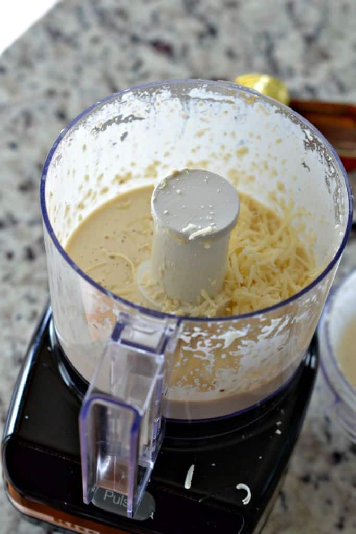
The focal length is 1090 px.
From this photo, how wide is the clear plastic handle seen at [125, 409]?
[A] 24 centimetres
[B] 12 centimetres
[C] 3 centimetres
[D] 6 centimetres
Answer: [C] 3 centimetres
Is the gold lid seen at [265, 86] nearer to the camera than the clear plastic handle seen at [125, 409], or the other way round?
[A] the clear plastic handle
[B] the gold lid
Answer: [A] the clear plastic handle
What's the biggest dimension of the gold lid seen at [265, 86]?
[A] 3 centimetres
[B] 2 centimetres
Answer: [A] 3 centimetres
